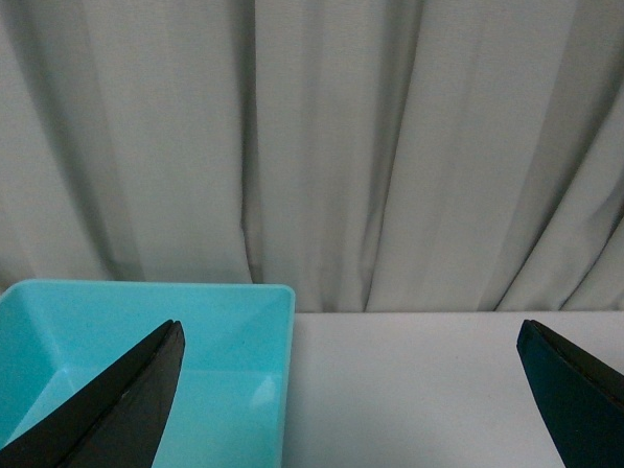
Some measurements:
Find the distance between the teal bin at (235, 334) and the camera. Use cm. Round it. 38 centimetres.
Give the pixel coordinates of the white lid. No white lid visible.
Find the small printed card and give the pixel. No small printed card in this image.
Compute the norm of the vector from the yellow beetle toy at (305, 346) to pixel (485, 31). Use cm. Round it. Yellow beetle toy not found.
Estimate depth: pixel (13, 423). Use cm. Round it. 34 centimetres.
